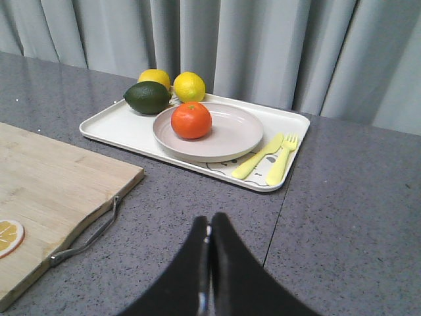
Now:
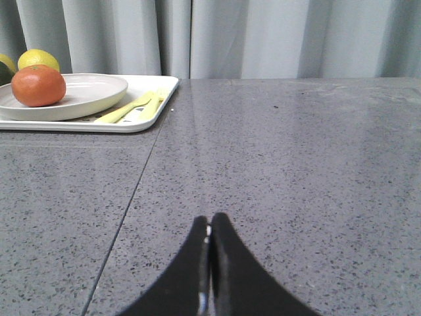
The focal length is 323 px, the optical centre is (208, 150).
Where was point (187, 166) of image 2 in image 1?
[308, 253]
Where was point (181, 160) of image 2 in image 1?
[303, 243]
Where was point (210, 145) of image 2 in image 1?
[332, 229]
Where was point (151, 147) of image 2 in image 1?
[277, 217]
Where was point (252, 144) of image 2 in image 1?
[373, 240]
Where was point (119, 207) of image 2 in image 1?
hidden
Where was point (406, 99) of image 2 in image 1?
out of view
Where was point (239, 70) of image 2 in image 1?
[375, 115]
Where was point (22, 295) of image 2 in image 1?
out of view
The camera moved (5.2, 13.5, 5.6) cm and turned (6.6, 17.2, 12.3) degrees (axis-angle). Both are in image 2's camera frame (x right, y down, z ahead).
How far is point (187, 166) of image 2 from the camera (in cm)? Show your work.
In image 1: (308, 253)
Lens distortion: small
With the camera's turn undone = (308, 253) rotated by (-6.6, -17.2, -12.3) degrees = (234, 275)
Disparity in y = 275 - 166 = 109 px
Pixels from centre = 275 - 150 = 125 px
Depth = (focal length × move down - pixels from centre × move ahead) / disparity = (323 × 13.5 - 125 × 5.6) / 109 = (4360.5 - 700) / 109 = 3660.5 / 109 = 33.6 cm
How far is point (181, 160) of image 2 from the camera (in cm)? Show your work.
In image 1: (303, 243)
Lens distortion: small
With the camera's turn undone = (303, 243) rotated by (-6.6, -17.2, -12.3) degrees = (227, 267)
Disparity in y = 267 - 160 = 107 px
Pixels from centre = 267 - 150 = 117 px
Depth = (focal length × move down - pixels from centre × move ahead) / disparity = (323 × 13.5 - 117 × 5.6) / 107 = (4360.5 - 655.2) / 107 = 3705.3 / 107 = 34.6 cm
